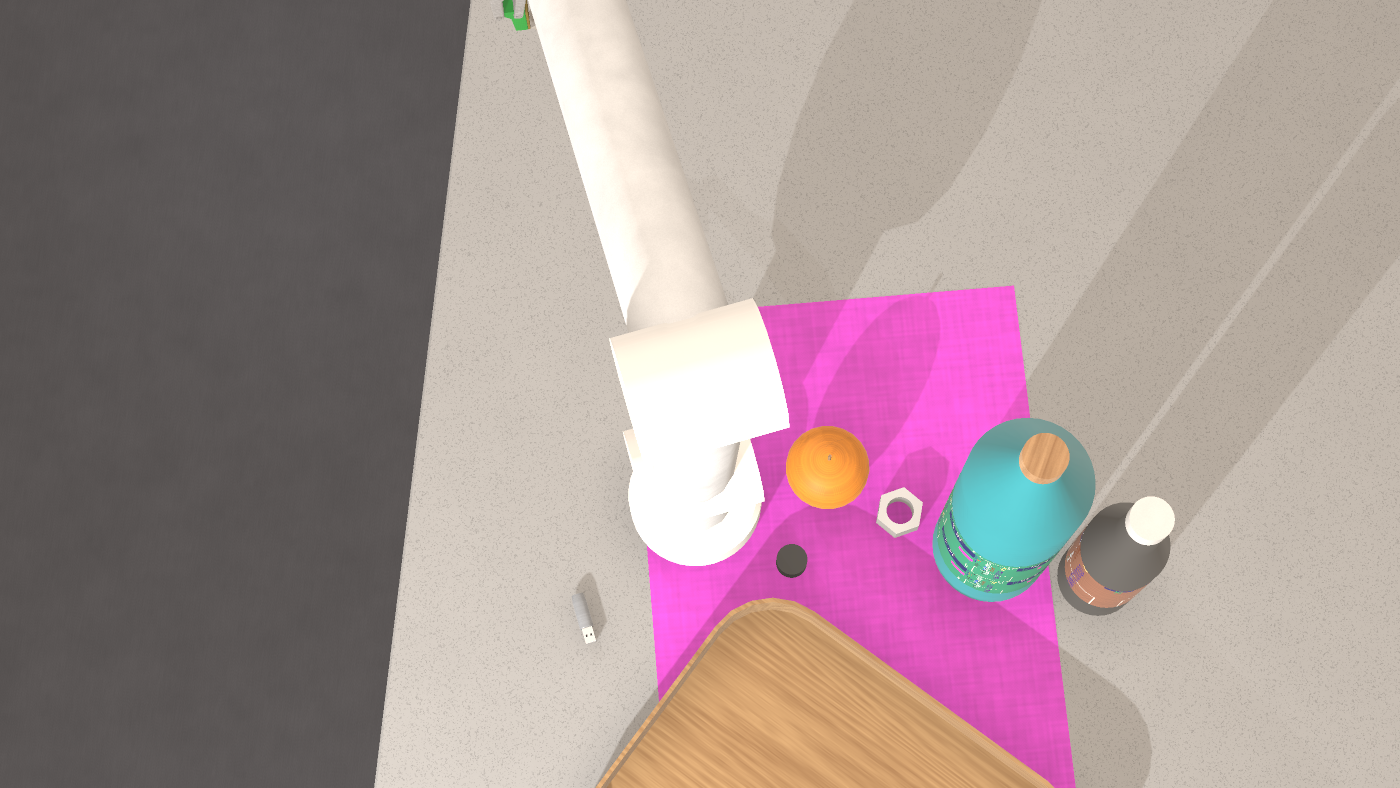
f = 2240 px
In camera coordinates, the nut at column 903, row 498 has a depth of 1.71 m.
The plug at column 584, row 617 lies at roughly 1.70 m from the camera.
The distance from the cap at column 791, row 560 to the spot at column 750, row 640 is 0.07 m.
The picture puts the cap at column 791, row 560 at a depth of 1.70 m.
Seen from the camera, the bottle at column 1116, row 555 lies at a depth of 1.55 m.
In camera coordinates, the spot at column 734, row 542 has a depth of 1.69 m.
